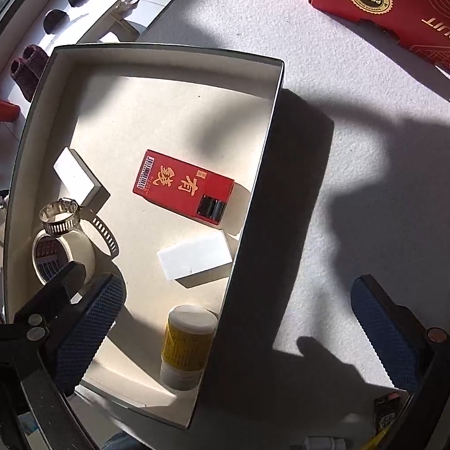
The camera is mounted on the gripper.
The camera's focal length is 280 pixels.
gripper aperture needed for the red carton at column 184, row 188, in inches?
I'd put it at 1.3 in.
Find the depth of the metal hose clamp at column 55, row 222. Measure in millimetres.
Approximately 180 mm.
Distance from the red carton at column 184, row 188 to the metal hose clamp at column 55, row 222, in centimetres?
Roughly 10.8 cm.
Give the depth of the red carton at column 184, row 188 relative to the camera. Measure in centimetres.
Looks like 18.2 cm.
